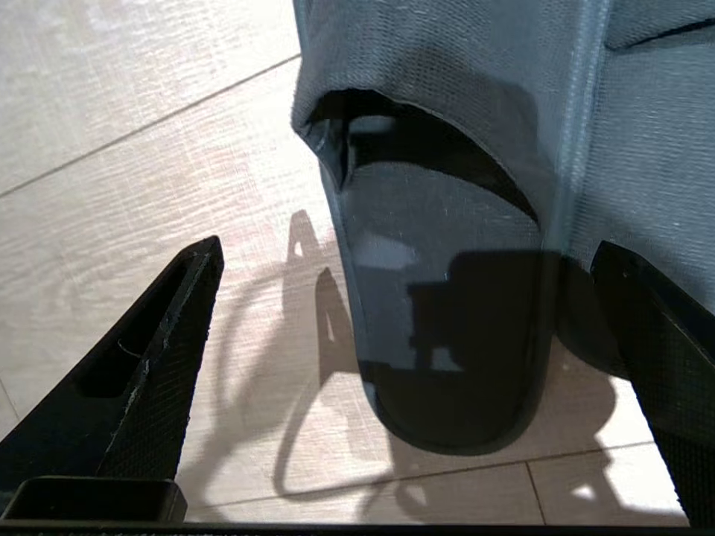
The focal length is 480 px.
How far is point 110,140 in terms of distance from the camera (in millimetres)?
237

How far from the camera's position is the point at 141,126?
0.231m

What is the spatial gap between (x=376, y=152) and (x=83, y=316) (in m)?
0.192

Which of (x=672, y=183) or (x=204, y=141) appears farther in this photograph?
(x=204, y=141)

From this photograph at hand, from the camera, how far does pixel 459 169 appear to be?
0.172 metres

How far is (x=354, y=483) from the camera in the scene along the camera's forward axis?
0.236m

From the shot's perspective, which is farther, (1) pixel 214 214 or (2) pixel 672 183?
(1) pixel 214 214

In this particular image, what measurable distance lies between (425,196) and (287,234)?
0.070 meters

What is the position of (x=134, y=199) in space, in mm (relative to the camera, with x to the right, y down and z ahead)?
(-110, -34, 241)

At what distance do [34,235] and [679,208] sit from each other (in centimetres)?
30.5

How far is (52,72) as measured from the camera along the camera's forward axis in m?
0.239

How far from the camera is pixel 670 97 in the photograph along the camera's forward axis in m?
0.156

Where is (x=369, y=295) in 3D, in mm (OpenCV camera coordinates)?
(5, 12, 204)

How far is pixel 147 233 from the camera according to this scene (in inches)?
9.54

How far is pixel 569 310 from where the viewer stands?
18.5 centimetres

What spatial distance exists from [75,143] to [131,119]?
37 mm

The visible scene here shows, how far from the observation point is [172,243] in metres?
0.239

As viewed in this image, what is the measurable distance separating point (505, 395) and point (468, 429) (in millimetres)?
24

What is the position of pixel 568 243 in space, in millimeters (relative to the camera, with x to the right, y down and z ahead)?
(80, -9, 179)

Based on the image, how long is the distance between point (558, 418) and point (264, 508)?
0.159 metres
